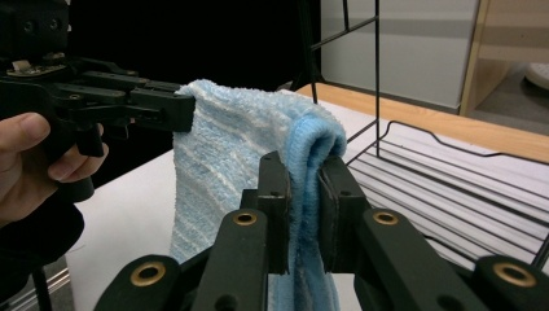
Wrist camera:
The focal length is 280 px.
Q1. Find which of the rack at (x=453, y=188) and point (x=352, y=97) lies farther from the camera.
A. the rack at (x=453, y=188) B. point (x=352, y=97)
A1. B. point (x=352, y=97)

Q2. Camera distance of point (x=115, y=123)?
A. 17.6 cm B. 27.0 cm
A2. A. 17.6 cm

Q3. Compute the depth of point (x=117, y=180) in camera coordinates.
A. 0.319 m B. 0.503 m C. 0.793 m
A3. B. 0.503 m

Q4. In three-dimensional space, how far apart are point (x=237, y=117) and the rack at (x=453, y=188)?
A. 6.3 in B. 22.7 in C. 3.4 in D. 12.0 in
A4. D. 12.0 in

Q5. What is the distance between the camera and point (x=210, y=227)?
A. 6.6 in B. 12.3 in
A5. A. 6.6 in

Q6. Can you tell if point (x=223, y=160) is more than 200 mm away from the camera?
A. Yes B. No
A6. B. No

